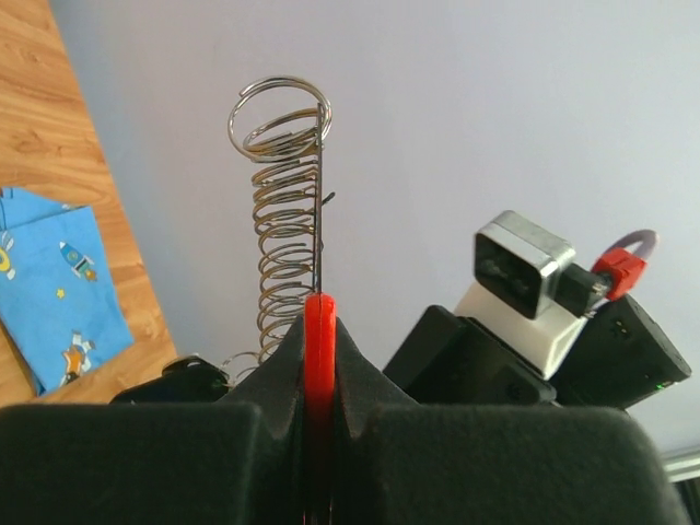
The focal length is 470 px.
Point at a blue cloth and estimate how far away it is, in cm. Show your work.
Location: (38, 263)
Endpoints: (5, 188), (98, 366)
Span in pixels = √((98 - 5)² + (366 - 188)²) = 201 px
Actual span ≈ 20.9 cm
Distance = focal length · actual span / span in pixels = 470 · 20.9 / 201 = 48.9 cm
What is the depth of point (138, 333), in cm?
64.5
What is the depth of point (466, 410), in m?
0.035
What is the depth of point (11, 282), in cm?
44.2
